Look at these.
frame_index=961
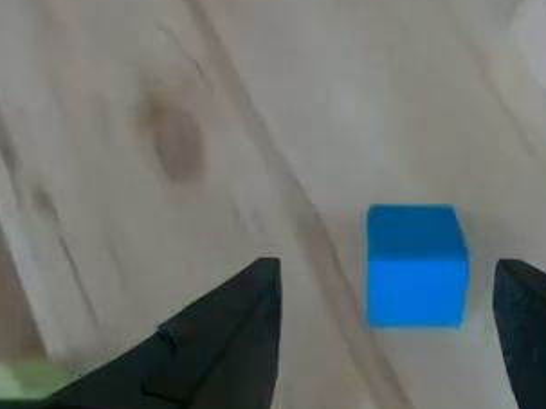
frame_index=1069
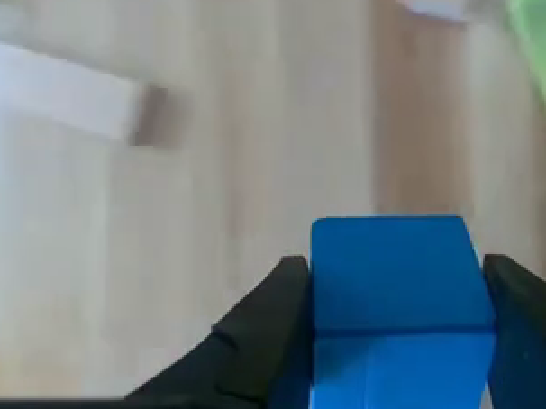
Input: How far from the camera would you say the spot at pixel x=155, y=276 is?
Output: 0.297 metres.
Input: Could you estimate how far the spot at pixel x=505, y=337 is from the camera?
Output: 0.084 metres.
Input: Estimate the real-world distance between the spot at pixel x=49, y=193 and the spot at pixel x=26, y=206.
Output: 0.015 metres.
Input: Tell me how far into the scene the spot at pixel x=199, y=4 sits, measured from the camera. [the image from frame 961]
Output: 0.227 metres.
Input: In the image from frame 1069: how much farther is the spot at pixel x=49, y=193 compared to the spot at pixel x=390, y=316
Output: 0.228 metres.
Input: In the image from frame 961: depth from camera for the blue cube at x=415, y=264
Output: 0.175 metres.
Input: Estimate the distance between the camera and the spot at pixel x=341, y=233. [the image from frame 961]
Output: 0.205 metres.
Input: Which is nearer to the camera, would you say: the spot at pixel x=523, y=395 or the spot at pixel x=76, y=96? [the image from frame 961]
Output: The spot at pixel x=523, y=395.
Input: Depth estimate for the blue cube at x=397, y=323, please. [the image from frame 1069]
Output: 0.089 metres.
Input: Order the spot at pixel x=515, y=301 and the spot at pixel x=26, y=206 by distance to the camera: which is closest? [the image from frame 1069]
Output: The spot at pixel x=515, y=301.
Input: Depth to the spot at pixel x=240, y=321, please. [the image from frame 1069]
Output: 0.080 metres.
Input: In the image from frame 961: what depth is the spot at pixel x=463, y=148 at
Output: 0.207 metres.
